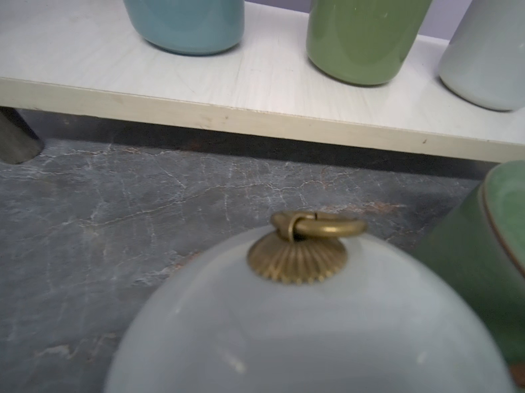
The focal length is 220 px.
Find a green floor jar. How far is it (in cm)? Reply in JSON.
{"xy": [360, 36], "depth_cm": 13.5}
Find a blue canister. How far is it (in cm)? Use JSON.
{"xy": [189, 27], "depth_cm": 13.5}
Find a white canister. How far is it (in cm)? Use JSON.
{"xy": [516, 42], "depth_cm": 14.1}
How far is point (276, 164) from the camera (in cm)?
19.0
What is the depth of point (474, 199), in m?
0.082
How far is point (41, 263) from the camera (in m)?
0.119
